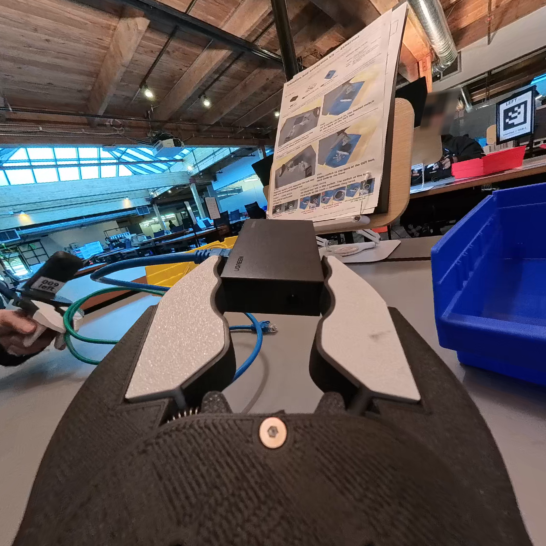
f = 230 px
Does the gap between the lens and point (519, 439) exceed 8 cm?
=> yes
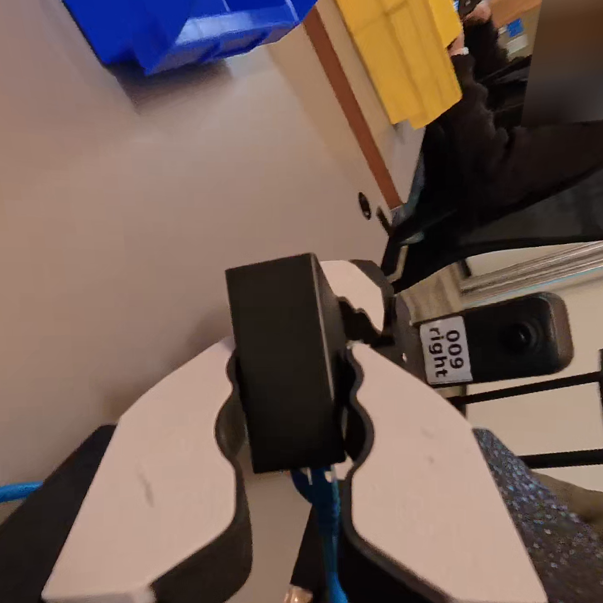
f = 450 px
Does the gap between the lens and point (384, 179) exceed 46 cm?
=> yes
